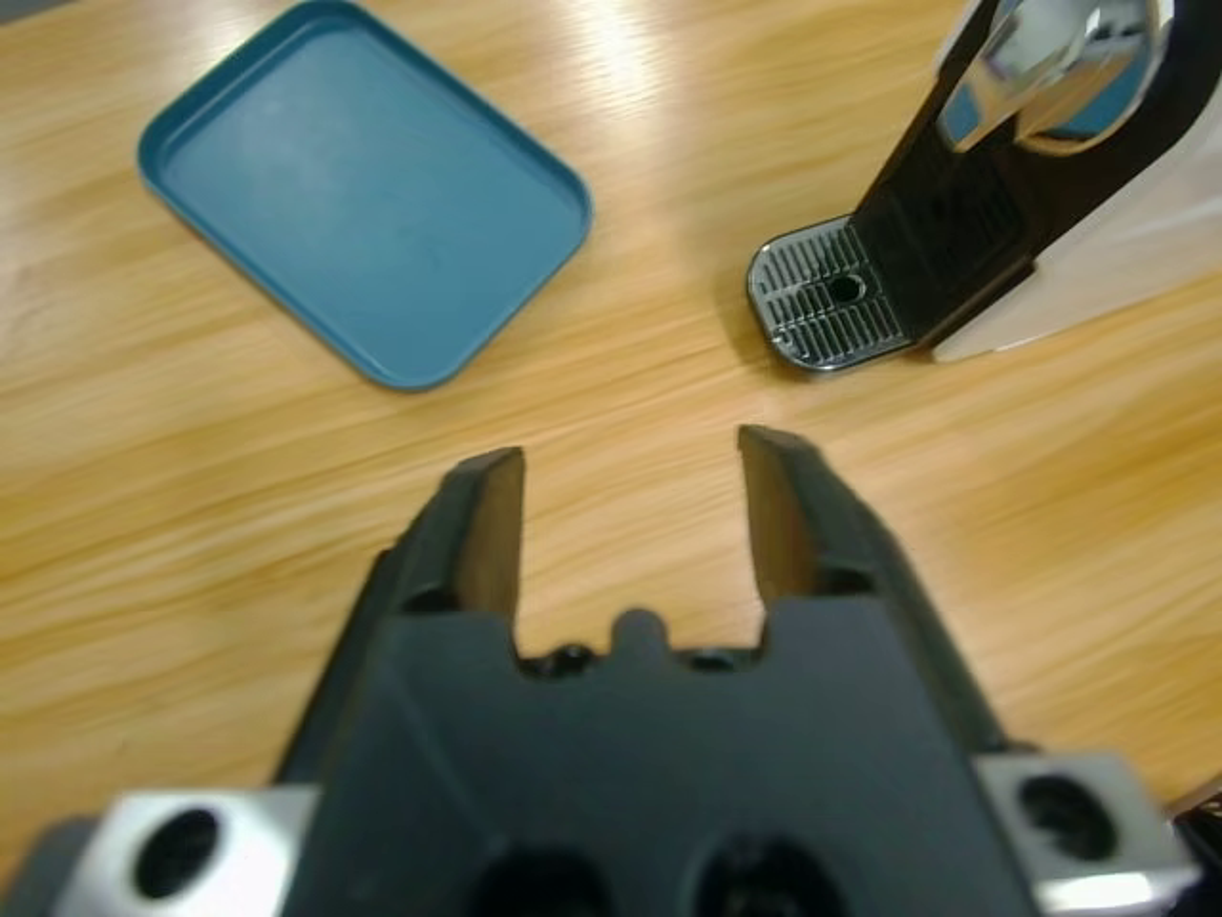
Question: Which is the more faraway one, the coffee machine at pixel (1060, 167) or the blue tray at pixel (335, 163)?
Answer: blue tray

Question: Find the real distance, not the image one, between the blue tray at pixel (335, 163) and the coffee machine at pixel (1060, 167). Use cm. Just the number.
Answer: 35.8

